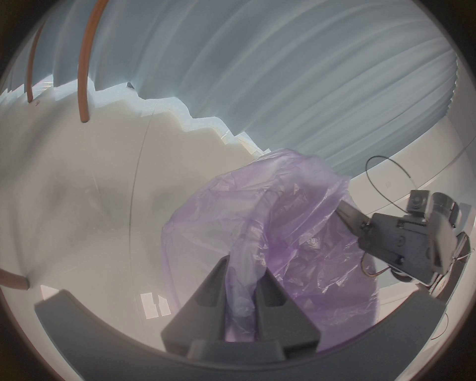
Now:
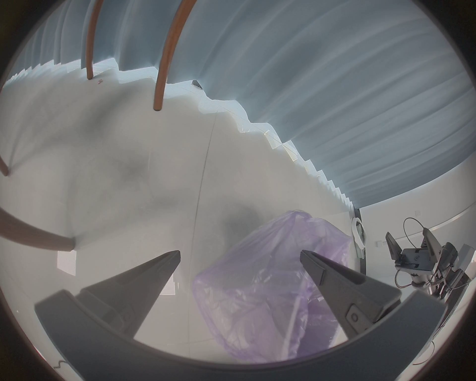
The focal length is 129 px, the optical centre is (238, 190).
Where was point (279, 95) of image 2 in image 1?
[218, 81]
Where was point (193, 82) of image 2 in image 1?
[128, 85]
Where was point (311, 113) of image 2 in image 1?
[259, 98]
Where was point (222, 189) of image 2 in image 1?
[161, 199]
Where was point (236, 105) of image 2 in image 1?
[176, 102]
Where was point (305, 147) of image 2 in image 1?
[261, 137]
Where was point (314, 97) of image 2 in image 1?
[261, 81]
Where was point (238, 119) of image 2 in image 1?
[179, 117]
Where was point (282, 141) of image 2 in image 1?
[235, 134]
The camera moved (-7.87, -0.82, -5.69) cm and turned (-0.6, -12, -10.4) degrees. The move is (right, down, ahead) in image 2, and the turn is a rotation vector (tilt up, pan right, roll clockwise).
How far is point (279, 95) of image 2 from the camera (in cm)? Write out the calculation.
In image 1: (218, 81)
Lens distortion: too large to triangulate
Depth ~ 38.9 cm
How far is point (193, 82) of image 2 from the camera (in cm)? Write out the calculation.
In image 1: (128, 85)
Lens distortion: too large to triangulate
Depth ~ 43.2 cm
